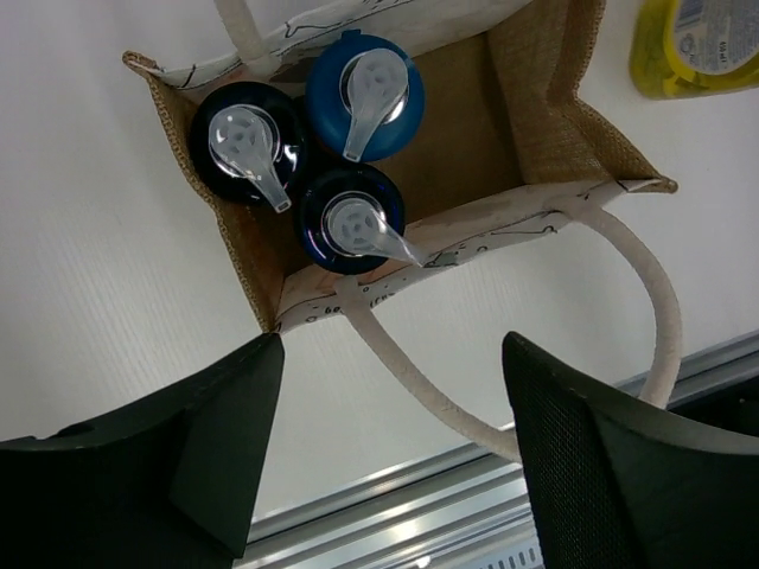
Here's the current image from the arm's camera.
1.4 inches forward along the gripper axis — would that still leave it short of the blue-capped bottle @ column 364, row 91?
1. No 2. Yes
2.
how far is the yellow bottle @ column 694, row 46 away from the gripper tips
1. 13 inches 2. 3 inches 3. 24 inches 4. 7 inches
1.
left shift needed to align gripper with the bag @ column 557, row 157?
1. Yes 2. No
2.
Does the extended centerline of the gripper come within 0.87 inches of the blue-capped bottle @ column 364, row 91?
1. No 2. Yes
1.
What forward distance along the gripper's pointing direction separates the fingertips from the bag @ column 557, row 157?
1. 9 inches 2. 6 inches
2.
